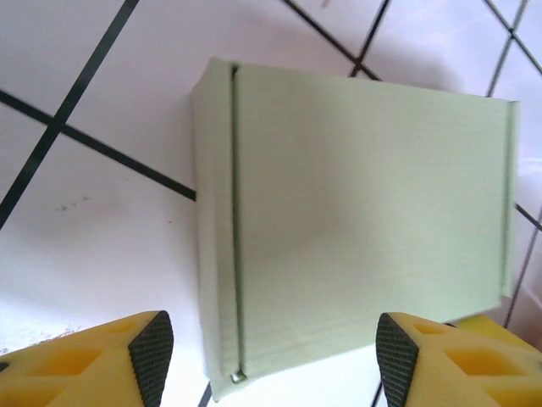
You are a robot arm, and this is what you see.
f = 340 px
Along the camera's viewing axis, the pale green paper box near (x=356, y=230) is 129 mm out.
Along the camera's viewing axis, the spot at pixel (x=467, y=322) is 180 mm out.
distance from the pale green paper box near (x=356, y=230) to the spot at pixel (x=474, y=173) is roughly 74 mm
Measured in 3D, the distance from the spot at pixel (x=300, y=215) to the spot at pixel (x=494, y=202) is 111 mm.
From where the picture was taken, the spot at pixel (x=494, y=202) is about 165 mm away.
